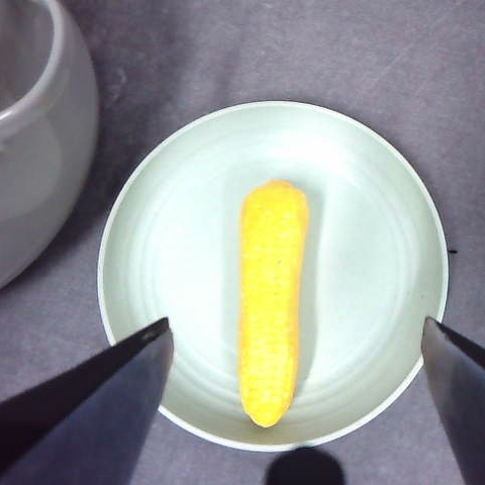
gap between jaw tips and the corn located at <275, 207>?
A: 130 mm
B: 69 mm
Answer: A
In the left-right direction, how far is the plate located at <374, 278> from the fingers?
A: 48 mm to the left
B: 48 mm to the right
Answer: B
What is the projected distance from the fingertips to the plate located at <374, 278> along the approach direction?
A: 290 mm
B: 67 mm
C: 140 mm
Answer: C
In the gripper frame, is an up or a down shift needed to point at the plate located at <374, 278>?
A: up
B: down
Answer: B
